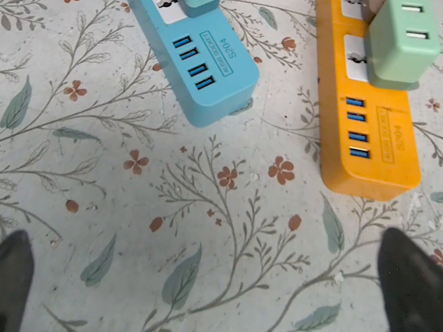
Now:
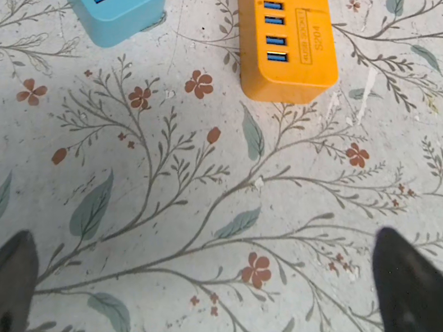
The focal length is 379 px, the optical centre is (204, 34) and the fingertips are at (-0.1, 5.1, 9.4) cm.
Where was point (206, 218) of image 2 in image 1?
[287, 307]
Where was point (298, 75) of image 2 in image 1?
[381, 173]
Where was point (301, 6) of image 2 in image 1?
[382, 105]
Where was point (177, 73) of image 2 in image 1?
[261, 158]
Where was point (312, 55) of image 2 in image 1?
[394, 154]
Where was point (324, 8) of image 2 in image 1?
[405, 108]
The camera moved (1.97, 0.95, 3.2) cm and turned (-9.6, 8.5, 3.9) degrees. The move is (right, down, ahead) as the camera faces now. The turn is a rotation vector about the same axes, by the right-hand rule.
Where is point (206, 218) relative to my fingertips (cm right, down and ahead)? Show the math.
Same point in image 1: (287, 307)
Lens distortion: small
Corrected for the turn = (287, 307) rotated by (9.6, -8.5, -3.9) degrees = (239, 212)
Disparity in x = 239 − 206 = 33 px
Pixels from centre = 239 − 204 = 35 px
Depth = (focal length × move right − pixels from centre × move ahead) / disparity = (379 × 1.97 − 35 × 3.2) / 33 = (746.63 − 112) / 33 = 634.63 / 33 = 19.2 cm
Right of the camera ≈ 0.1 cm
Down from the camera ≈ 8.7 cm
From the fingertips = (right, down, depth) − fingertips = (0.1, 8.7, 19.2) − (-0.1, 5.1, 9.4) = (0.2, 3.6, 9.8) cm
Would closing now pinch that exact spot? no
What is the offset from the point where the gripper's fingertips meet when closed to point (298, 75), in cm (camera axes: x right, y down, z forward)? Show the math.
Same point in image 1: (381, 173)
Lens distortion: small
Corrected for the turn = (381, 173) rotated by (9.6, -8.5, -3.9) degrees = (317, 90)
Disparity in x = 317 − 298 = 19 px
Pixels from centre = 317 − 204 = 113 px
Depth = (focal length × move right − pixels from centre × move ahead) / disparity = (379 × 1.97 − 113 × 3.2) / 19 = (746.63 − 361.6) / 19 = 385.03 / 19 = 20.3 cm
Right of the camera ≈ 5.0 cm
Down from the camera ≈ 2.0 cm
From the fingertips = (right, down, depth) − fingertips = (5.0, 2.0, 20.3) − (-0.1, 5.1, 9.4) = (5.1, -3.1, 10.9) cm
Would closing now pinch that exact spot? no
